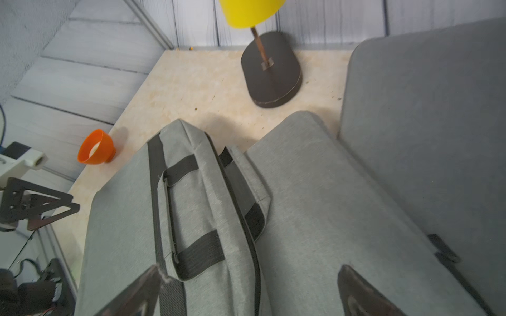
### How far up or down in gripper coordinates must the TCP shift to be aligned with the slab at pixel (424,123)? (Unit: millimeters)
Up: 34 mm.

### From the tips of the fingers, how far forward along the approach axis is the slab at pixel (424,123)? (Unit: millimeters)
About 153 mm.

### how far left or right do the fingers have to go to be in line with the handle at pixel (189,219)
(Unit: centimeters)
Left: 8.5 cm.

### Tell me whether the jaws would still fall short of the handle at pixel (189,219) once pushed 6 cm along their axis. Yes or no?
Yes.

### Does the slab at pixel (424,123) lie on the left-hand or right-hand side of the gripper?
Right.

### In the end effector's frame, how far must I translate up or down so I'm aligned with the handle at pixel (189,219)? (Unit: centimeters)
Down: 8.4 cm.

